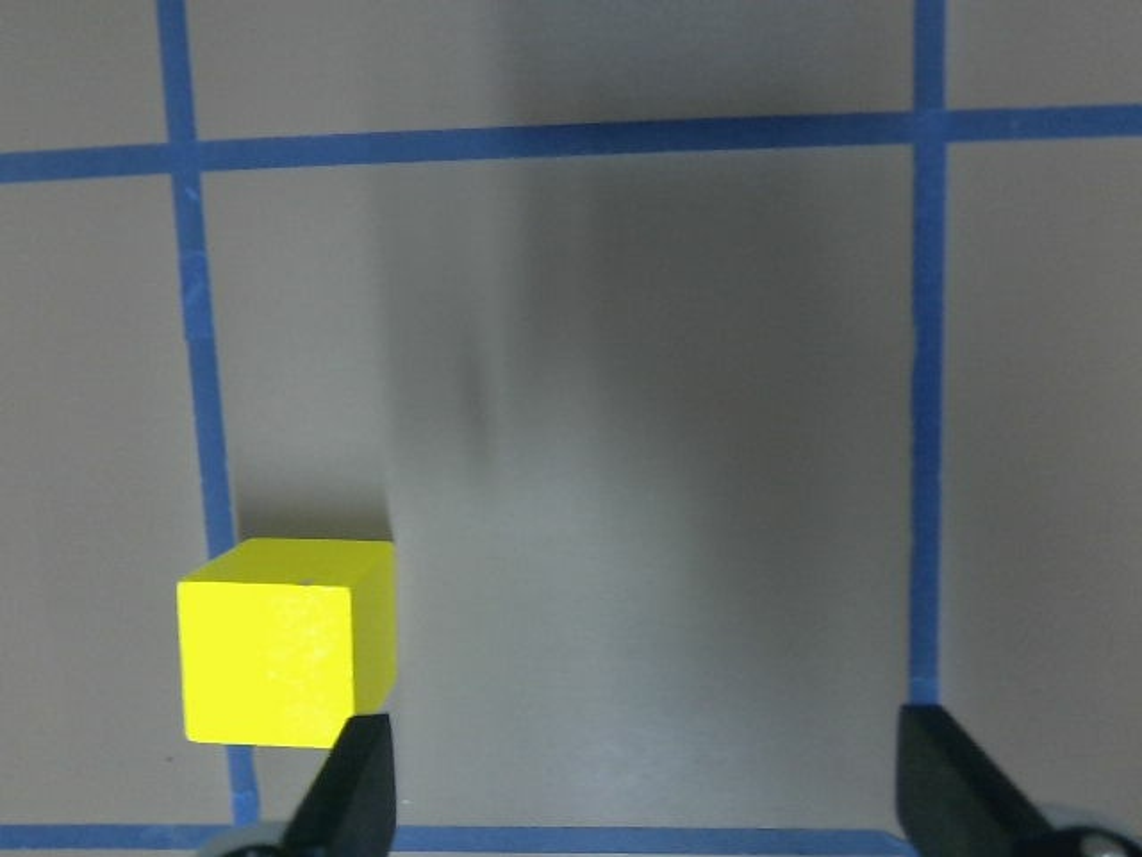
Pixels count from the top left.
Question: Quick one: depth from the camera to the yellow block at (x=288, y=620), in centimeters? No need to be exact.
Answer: 24 cm

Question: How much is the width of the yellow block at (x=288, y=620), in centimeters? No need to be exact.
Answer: 7 cm

